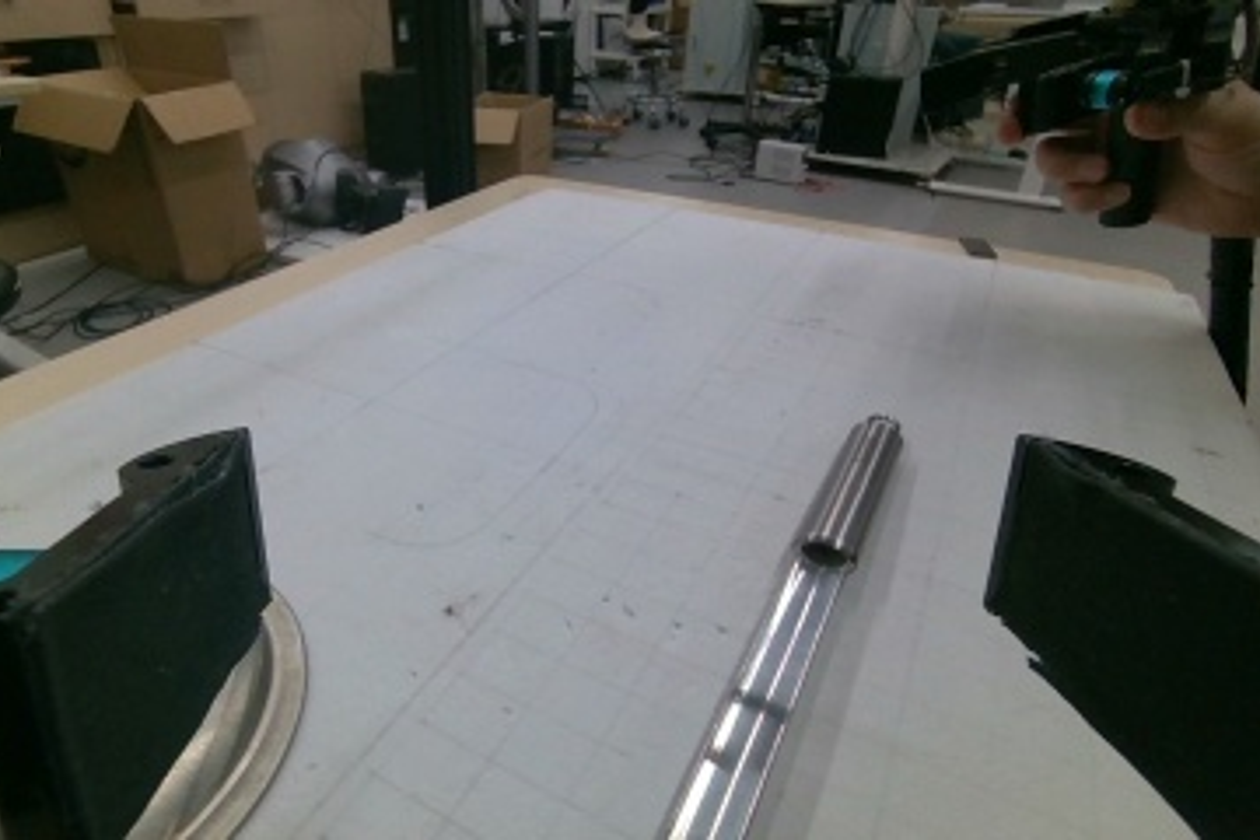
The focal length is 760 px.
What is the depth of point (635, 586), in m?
0.263
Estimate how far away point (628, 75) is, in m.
4.538
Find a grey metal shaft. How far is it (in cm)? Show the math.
Pixel: (764, 719)
Edge pixels: (763, 621), (817, 644)
Apparent size = √((817 - 763)² + (644 - 621)²) = 59 px
Real size ≈ 1.8 cm
Distance = focal length · real size / apparent size = 760 · 1.8 / 59 = 23.2 cm
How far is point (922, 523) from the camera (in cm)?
29.5
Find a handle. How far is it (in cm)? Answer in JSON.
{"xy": [1135, 155], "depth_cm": 39.2}
